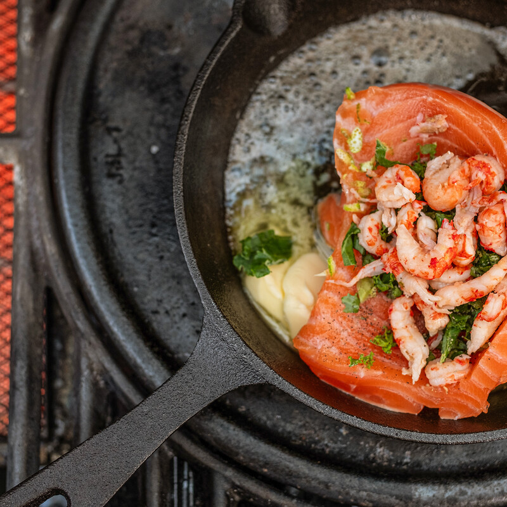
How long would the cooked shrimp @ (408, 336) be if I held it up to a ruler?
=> 0.038 metres
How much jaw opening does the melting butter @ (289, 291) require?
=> 0.038 metres
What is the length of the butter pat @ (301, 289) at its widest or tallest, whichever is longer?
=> 0.044 metres
